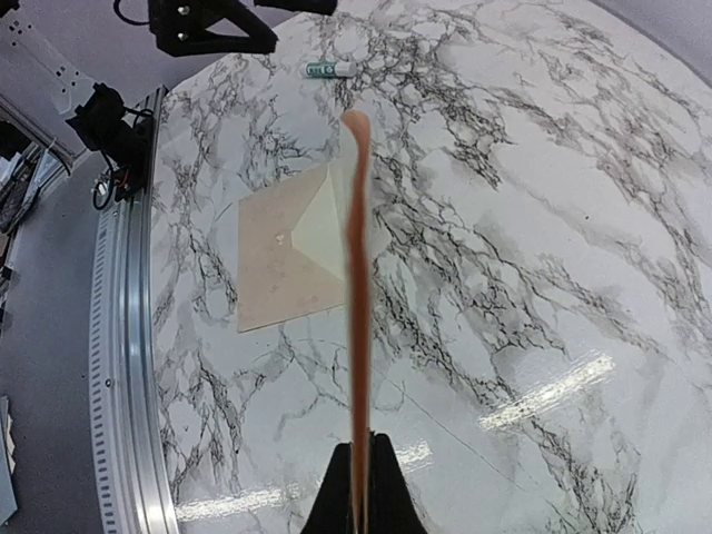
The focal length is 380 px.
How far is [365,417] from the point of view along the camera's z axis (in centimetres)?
26.8

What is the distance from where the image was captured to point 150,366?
36.6 centimetres

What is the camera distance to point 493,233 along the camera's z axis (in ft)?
0.978

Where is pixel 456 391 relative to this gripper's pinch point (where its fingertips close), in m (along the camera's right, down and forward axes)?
(0.077, 0.038, 0.162)

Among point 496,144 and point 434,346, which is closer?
point 434,346

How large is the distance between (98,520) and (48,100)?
785 mm

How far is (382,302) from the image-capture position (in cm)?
30.7

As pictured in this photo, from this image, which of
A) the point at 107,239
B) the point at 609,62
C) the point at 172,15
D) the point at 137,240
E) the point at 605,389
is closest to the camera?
the point at 172,15

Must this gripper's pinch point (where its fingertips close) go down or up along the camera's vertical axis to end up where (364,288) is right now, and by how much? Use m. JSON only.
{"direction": "up", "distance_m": 0.032}

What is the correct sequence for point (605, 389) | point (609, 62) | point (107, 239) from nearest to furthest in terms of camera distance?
point (605, 389)
point (609, 62)
point (107, 239)

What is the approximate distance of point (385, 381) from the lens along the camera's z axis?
10.96 inches

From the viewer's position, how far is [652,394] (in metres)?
0.199

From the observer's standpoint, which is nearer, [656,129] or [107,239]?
[656,129]

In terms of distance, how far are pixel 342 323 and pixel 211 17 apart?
252mm

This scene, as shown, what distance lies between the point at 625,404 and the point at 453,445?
5.01 inches

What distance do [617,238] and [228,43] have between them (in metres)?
0.320

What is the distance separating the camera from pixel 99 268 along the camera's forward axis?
484 millimetres

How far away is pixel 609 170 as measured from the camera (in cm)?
28.0

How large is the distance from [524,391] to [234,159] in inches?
16.25

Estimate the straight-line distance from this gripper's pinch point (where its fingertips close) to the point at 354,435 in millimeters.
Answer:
190

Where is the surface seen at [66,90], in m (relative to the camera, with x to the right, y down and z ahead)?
(-0.402, -0.249, 0.409)

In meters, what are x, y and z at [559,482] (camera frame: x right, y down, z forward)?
(0.142, 0.145, 0.201)

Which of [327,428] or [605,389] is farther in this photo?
[327,428]

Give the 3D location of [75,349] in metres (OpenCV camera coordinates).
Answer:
(-0.377, 0.118, 0.433)

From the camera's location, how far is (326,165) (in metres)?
0.397

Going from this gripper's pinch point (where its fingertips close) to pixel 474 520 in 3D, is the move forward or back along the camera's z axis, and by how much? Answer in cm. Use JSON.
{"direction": "forward", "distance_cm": 11.6}

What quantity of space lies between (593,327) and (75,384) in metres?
0.577
